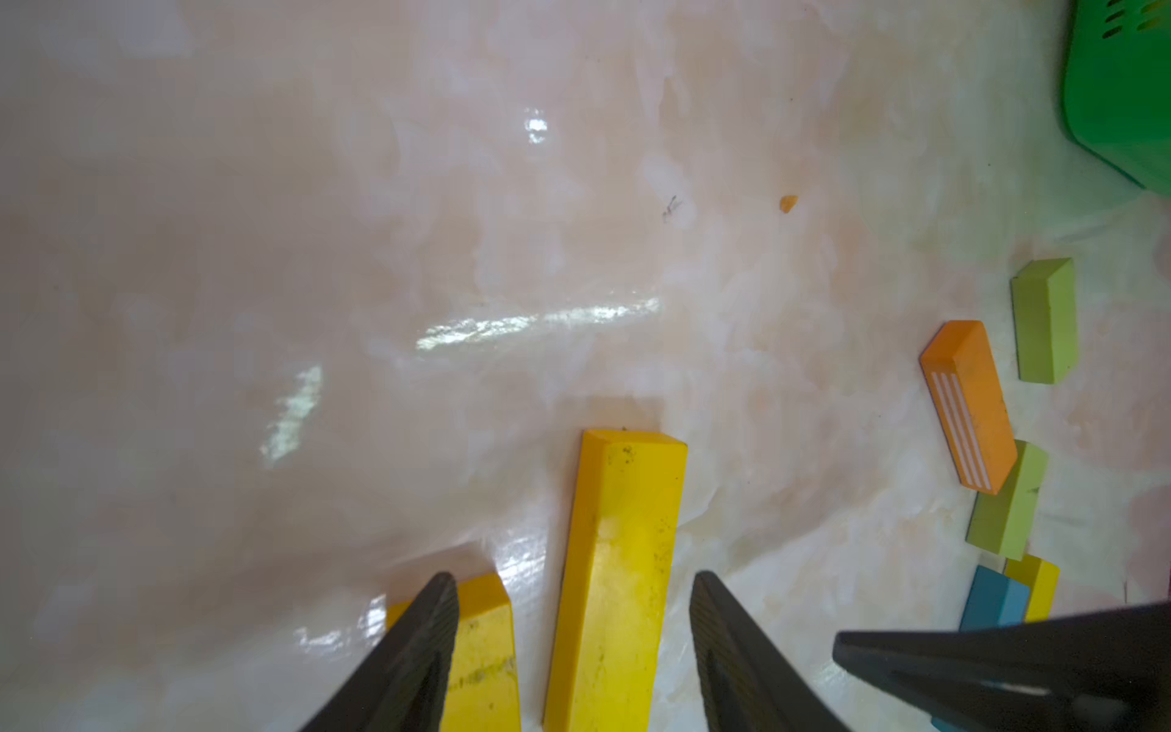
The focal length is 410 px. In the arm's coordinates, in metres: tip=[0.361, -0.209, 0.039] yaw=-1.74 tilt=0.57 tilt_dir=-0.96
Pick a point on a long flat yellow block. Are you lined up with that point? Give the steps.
Long flat yellow block: pixel (616, 569)
Where the gripper would land: (539, 534)
Error right in the picture ≈ 0.018 m
Error up in the picture ≈ -0.007 m
Picture right, in the arm's axes = (cos(yaw), sin(yaw)) = (cos(-1.74), sin(-1.74)) = (-0.168, -0.986)
Picture up, in the arm's axes = (-sin(yaw), cos(yaw)) = (0.986, -0.168)
Move = error right * picture right + error up * picture up = 0.018 * (-0.168, -0.986) + (-0.007) * (0.986, -0.168) = (-0.010, -0.017) m
Target = tip + move = (0.361, -0.209) + (-0.010, -0.017) = (0.351, -0.226) m
Distance to move = sqrt((-0.010)^2 + (-0.017)^2) = 0.01972 m
Lined up (within 0.02 m)? 0.01972 < 0.02, so yes
